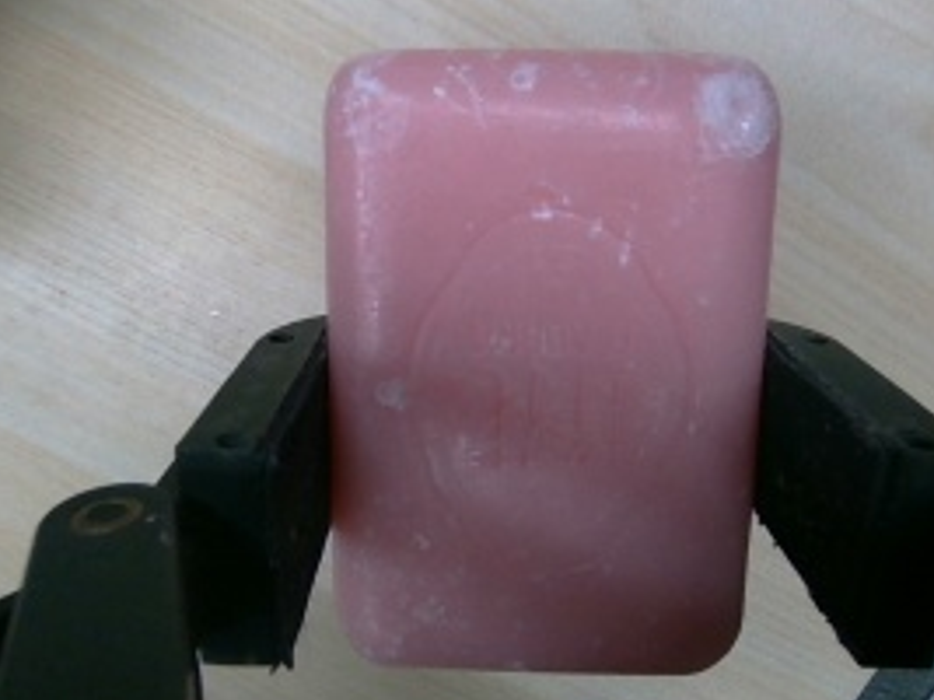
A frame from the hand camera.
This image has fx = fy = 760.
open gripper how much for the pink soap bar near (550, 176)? Approx. 4.8 cm.
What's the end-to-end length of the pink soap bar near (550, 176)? Approx. 7.0 cm.
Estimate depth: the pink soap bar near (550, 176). Approx. 8.0 cm.
